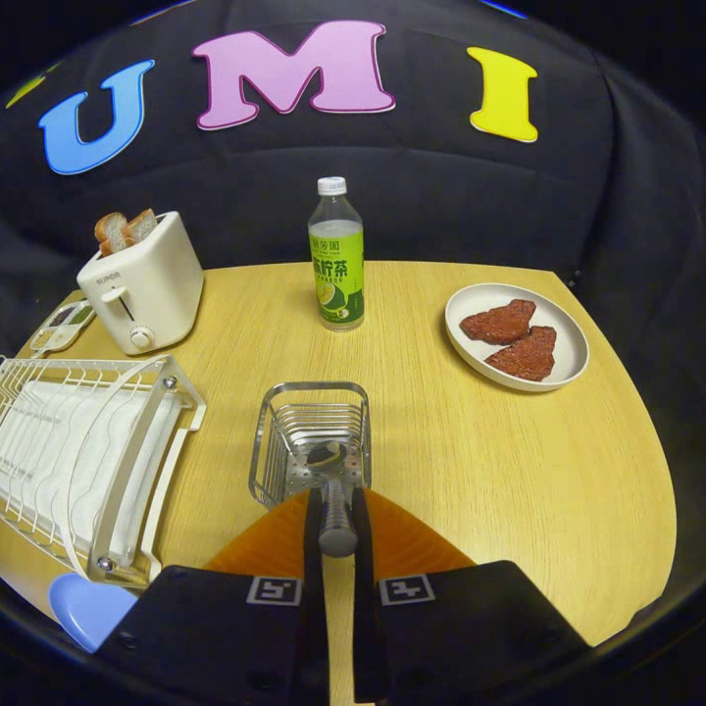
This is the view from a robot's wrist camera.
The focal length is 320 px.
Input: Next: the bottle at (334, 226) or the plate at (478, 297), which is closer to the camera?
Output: bottle
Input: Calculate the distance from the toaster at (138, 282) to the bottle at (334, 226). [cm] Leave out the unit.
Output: 24.2
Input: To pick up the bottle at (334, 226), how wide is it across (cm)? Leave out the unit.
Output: 5.5
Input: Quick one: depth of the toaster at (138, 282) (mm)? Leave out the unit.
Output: 319
